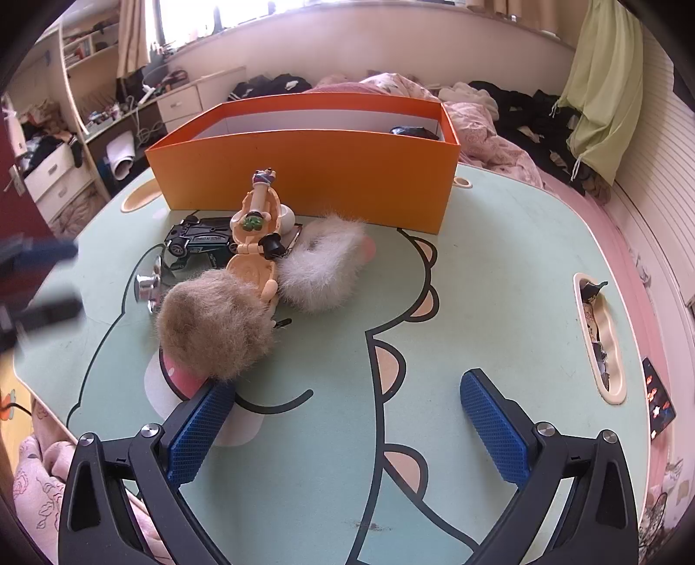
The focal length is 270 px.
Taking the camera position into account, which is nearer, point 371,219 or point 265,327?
point 265,327

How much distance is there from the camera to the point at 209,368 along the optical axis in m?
0.096

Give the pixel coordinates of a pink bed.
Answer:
[499, 143]

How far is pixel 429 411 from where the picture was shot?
10.8cm

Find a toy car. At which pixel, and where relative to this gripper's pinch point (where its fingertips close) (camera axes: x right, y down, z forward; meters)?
(200, 243), offset (-0.091, -0.068, 0.014)

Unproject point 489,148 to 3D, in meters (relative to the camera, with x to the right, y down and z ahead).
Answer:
(0.361, -0.373, 0.537)

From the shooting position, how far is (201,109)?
997 millimetres

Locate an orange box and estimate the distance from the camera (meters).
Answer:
(304, 174), 0.160 meters

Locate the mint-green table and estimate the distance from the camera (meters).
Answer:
[435,434], 0.101 meters

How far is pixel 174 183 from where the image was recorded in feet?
0.600

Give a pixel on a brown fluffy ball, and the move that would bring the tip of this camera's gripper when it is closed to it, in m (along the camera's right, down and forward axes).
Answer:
[217,325], offset (-0.053, -0.024, -0.031)

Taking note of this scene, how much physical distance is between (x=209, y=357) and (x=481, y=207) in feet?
0.747

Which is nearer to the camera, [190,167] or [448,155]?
[448,155]

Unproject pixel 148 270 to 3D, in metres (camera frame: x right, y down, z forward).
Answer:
(-0.157, -0.020, 0.169)

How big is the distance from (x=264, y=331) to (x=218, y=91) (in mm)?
1599

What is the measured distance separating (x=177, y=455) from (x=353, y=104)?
29.0 cm

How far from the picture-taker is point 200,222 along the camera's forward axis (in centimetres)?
15.3

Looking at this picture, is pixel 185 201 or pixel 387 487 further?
pixel 185 201

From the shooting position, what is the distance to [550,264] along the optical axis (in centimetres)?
16.4

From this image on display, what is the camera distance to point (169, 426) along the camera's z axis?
0.232ft

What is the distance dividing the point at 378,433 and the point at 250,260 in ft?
0.336

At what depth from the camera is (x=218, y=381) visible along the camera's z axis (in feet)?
0.330

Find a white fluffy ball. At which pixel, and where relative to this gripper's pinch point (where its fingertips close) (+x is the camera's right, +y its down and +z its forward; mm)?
(324, 265), offset (-12, -51, -3)
